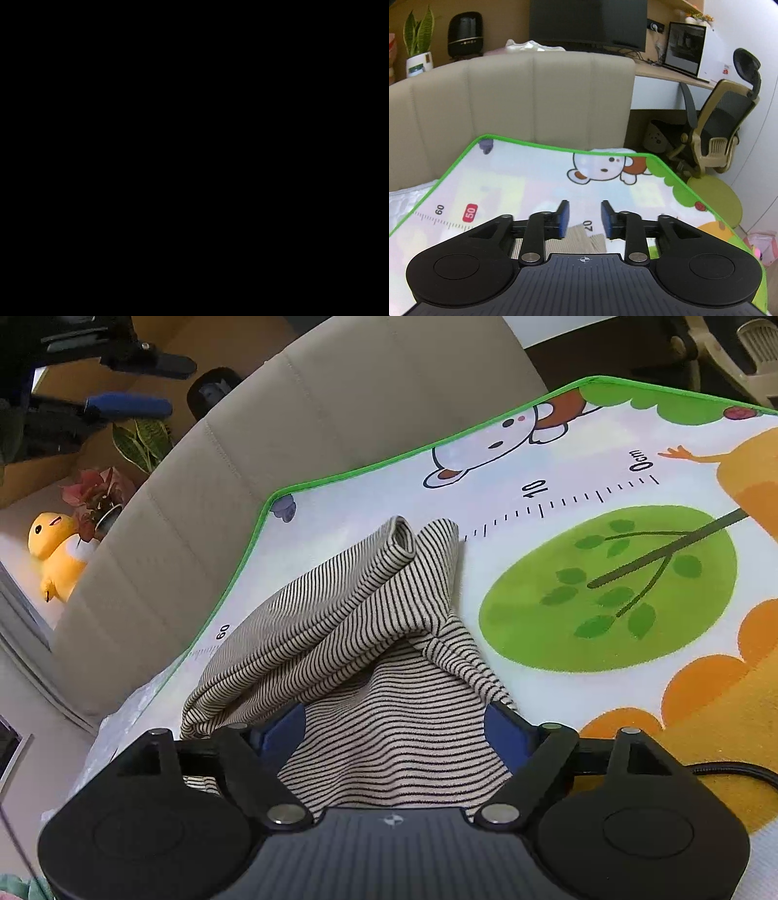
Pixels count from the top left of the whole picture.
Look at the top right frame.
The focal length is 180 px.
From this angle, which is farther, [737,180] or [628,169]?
[737,180]

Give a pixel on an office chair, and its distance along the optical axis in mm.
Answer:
(724, 126), 781 mm

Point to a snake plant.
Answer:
[416, 46]

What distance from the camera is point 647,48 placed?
1.15 m

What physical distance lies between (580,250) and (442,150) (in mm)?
475

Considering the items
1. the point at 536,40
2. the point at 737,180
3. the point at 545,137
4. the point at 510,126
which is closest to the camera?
the point at 510,126

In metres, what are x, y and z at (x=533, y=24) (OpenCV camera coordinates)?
(-0.233, -0.646, 0.653)

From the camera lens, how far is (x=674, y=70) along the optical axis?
1.08 metres

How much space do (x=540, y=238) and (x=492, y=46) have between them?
1054 mm

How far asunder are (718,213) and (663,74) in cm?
71.5

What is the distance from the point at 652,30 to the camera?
106.2cm

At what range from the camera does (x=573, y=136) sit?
59.5 centimetres

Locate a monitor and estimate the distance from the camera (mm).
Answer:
[587, 23], 747 mm

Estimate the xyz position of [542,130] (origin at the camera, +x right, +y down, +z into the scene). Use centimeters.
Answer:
(-12.5, -9.4, 54.1)

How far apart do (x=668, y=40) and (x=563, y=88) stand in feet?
4.02

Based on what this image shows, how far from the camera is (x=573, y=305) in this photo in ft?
0.12

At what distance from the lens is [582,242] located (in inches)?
13.99

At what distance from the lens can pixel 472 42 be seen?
0.63 m

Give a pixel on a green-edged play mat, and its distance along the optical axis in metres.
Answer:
[525, 179], 0.484 metres

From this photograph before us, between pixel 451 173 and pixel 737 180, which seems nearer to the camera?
pixel 451 173

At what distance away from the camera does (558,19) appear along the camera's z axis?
0.69 metres

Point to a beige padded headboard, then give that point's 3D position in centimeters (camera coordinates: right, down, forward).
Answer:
(510,97), at (-20.0, -17.6, 44.9)
